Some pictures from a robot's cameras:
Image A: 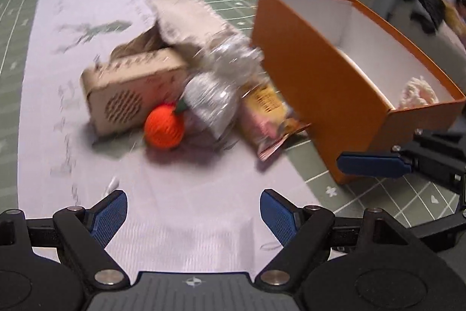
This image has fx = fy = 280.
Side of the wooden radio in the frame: left.
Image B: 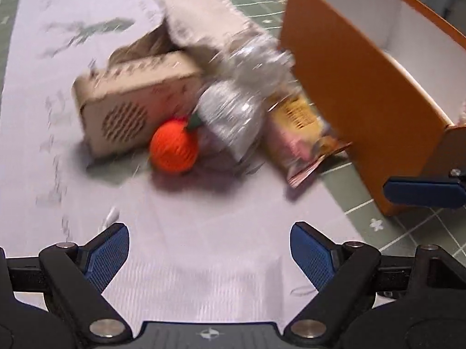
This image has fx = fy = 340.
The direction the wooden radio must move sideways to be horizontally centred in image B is right.
